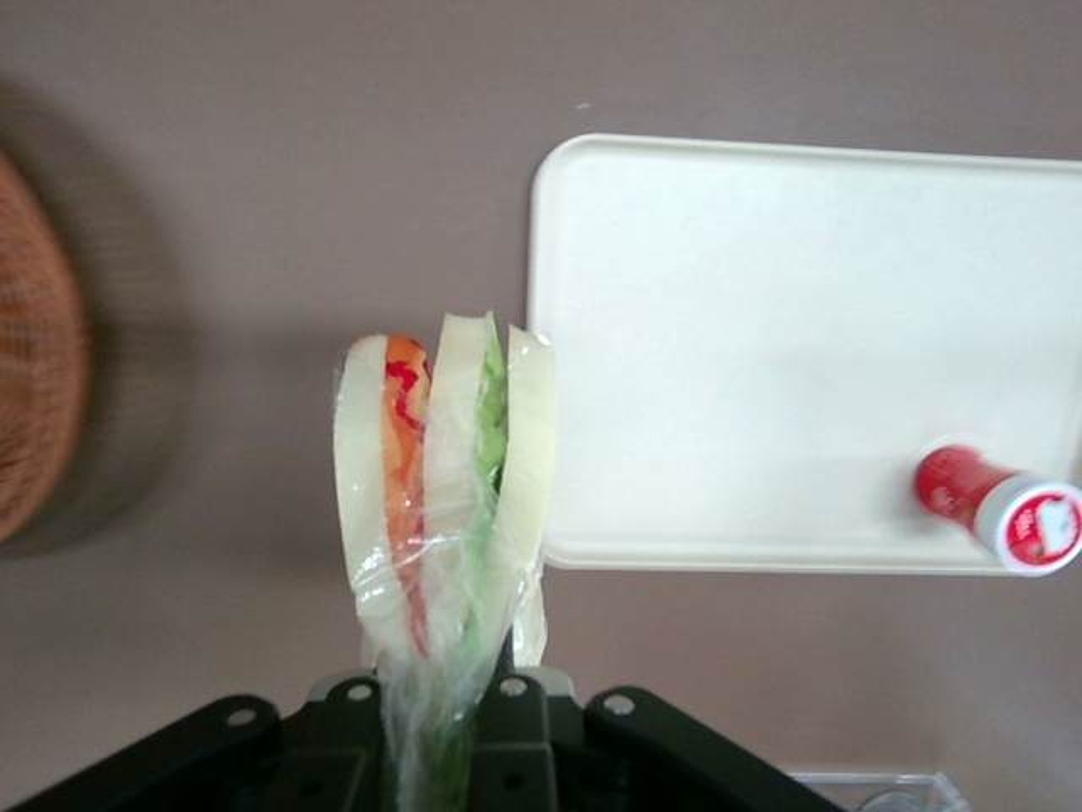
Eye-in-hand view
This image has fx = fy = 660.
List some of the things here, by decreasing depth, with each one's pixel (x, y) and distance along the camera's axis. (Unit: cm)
- white tray: [759, 349]; 41.1 cm
- red bottle: [1032, 523]; 35.7 cm
- brown wicker basket: [44, 344]; 33.9 cm

